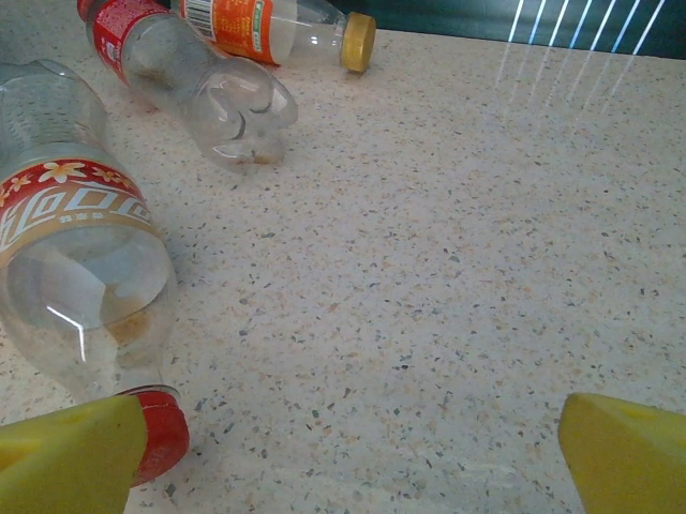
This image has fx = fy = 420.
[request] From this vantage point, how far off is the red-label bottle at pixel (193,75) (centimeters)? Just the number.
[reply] 24.4
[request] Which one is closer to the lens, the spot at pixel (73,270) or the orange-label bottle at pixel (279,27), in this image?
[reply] spot at pixel (73,270)
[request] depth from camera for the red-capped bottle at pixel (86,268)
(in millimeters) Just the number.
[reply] 150
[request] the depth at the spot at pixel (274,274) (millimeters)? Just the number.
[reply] 215
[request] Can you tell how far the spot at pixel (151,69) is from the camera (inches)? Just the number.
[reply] 10.4
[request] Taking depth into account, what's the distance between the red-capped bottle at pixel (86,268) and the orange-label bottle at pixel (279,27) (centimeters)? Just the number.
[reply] 25.4
